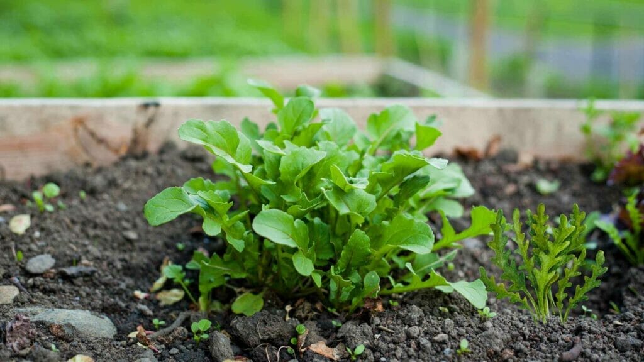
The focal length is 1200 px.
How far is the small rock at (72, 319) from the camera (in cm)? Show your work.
Edges: (16, 308), (114, 336)
Physical size: about 8.2 cm
Apparent size = sqrt((114 - 16)^2 + (336 - 308)^2) = 102 px
Depth = focal length * physical size / apparent size = 1200 * 8.2 / 102 = 96.5 cm
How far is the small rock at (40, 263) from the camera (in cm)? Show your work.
Edges: (26, 270), (54, 258)
Physical size: about 2.6 cm
Apparent size = sqrt((54 - 26)^2 + (270 - 258)^2) = 30 px
Depth = focal length * physical size / apparent size = 1200 * 2.6 / 30 = 104.0 cm
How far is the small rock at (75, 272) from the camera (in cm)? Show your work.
Edges: (60, 273), (95, 268)
Physical size: about 3.0 cm
Apparent size = sqrt((95 - 60)^2 + (273 - 268)^2) = 35 px
Depth = focal length * physical size / apparent size = 1200 * 3.0 / 35 = 102.9 cm
